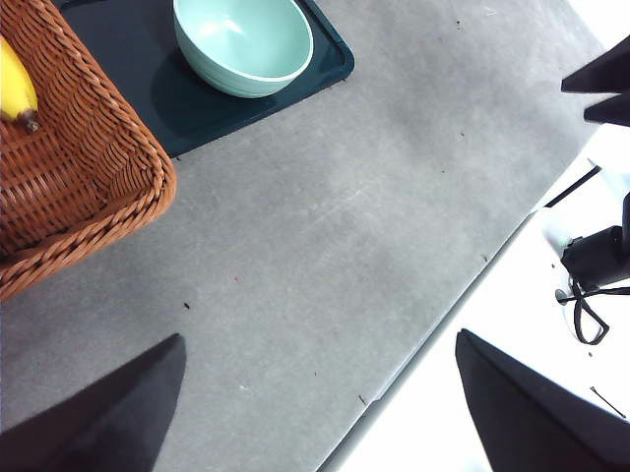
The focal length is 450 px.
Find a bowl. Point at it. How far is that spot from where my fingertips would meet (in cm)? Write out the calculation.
Where the fingertips would meet: at (326, 343), depth ≈ 12.3 cm
Bowl: at (248, 46), depth ≈ 43.9 cm
Ahead = object depth - fingertip depth = 43.9 - 12.3 = 31.6 cm
Right of the fingertips ≈ -7.3 cm
Down from the fingertips ≈ -21.6 cm
Total distance = √(ahead² + right² + down²) = √(31.6² + (-7.3)² + (-21.6)²) = 39.0 cm
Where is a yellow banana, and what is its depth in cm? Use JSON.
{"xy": [18, 98], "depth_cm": 27.9}
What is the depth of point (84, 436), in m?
0.078
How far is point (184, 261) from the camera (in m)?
0.339
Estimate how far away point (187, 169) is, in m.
0.367
